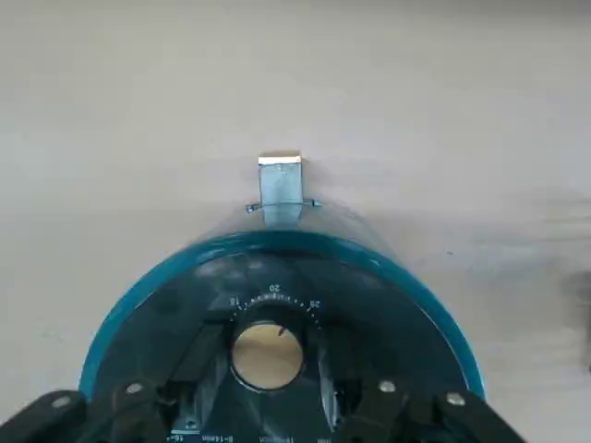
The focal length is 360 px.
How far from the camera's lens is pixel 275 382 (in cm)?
15.4

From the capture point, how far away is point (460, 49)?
401 millimetres

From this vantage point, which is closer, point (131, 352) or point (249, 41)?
point (131, 352)

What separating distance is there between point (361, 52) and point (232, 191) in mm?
219

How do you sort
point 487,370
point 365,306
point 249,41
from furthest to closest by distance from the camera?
point 487,370 → point 249,41 → point 365,306

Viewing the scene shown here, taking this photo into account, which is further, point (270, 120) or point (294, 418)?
point (270, 120)

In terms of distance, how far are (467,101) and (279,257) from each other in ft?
1.150

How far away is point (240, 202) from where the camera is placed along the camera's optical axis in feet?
1.407

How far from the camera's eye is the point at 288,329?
151mm

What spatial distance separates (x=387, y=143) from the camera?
41.5cm

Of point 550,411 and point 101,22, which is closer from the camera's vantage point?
point 101,22

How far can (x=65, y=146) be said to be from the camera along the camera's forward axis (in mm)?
428

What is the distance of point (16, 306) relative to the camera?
45.3 centimetres

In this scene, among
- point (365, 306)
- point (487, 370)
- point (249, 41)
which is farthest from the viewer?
point (487, 370)

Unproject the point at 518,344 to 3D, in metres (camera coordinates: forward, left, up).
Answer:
(0.435, -0.270, -0.147)

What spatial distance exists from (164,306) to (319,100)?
1.034 feet

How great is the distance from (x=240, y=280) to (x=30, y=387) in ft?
1.562

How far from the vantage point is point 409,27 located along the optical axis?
0.400m

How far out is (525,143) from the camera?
40.9cm

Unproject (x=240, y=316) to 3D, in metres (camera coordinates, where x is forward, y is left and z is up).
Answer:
(0.165, 0.027, -0.042)

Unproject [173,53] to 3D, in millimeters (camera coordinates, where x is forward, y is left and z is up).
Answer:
(412, 145, 200)

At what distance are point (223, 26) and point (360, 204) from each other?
25.9 centimetres

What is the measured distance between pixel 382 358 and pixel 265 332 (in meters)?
0.062
